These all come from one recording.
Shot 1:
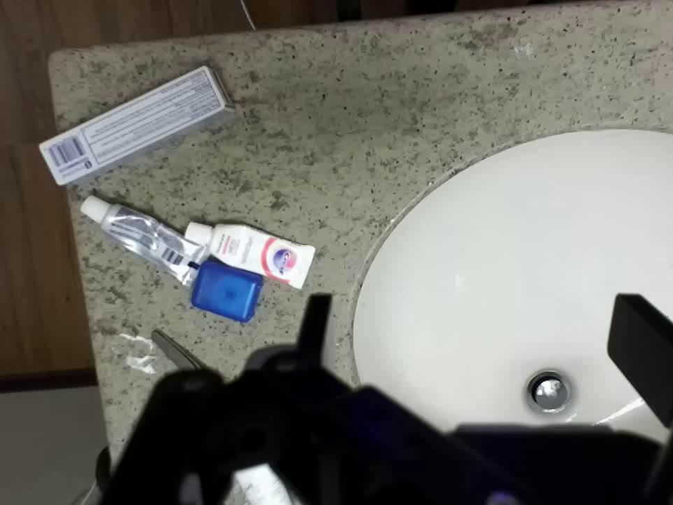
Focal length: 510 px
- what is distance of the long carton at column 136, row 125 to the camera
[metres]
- approx. 0.401 meters
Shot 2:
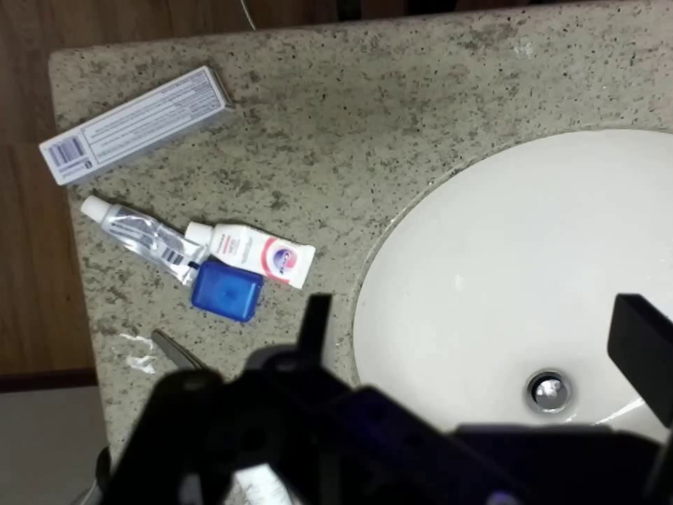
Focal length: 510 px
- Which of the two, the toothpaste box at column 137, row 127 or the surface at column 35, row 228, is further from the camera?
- the surface at column 35, row 228
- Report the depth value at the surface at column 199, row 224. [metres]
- approx. 0.424 meters
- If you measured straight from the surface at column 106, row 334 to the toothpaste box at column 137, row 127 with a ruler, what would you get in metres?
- approx. 0.178 meters
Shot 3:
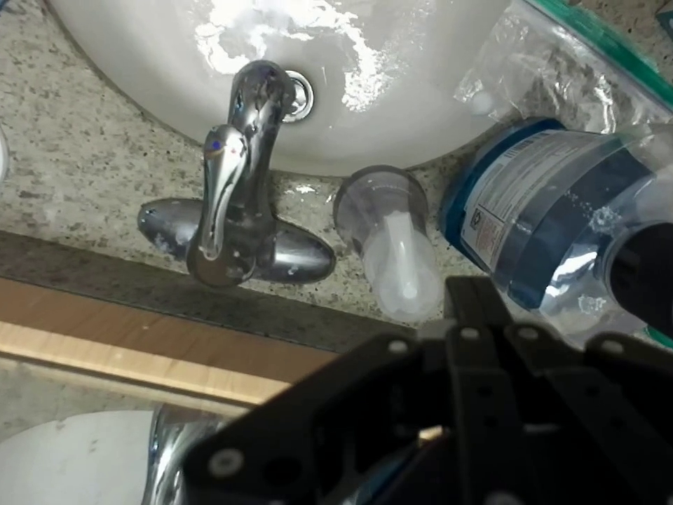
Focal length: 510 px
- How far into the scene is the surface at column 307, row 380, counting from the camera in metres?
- approx. 0.110 meters
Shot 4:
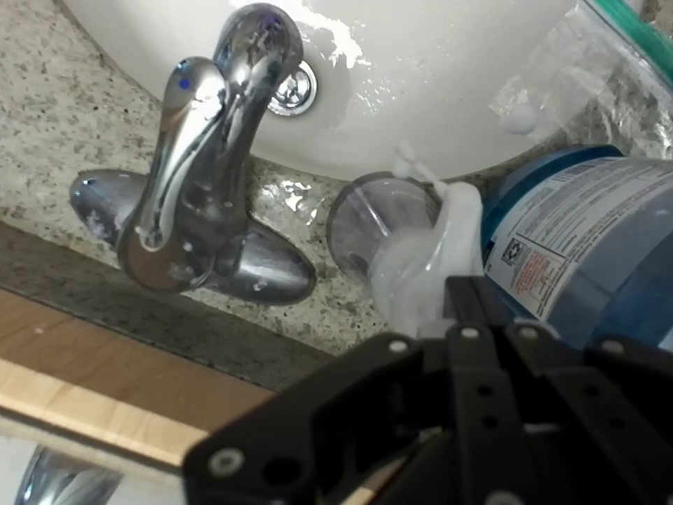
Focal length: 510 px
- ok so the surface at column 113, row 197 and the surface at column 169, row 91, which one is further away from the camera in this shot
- the surface at column 113, row 197
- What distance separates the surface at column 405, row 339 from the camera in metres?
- approx. 0.123 meters
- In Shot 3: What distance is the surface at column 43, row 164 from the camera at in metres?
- approx. 0.420 meters
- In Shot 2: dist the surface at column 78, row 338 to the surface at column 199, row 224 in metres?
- approx. 1.022 meters
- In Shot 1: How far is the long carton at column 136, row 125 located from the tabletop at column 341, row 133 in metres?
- approx. 0.155 meters
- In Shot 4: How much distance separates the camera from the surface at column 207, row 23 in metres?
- approx. 0.321 meters
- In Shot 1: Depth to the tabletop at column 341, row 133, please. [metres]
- approx. 0.410 meters
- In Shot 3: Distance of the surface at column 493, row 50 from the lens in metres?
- approx. 0.401 meters
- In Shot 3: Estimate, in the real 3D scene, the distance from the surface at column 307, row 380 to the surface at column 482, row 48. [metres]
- approx. 0.368 meters
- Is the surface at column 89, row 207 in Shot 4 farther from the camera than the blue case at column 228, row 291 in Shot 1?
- nope
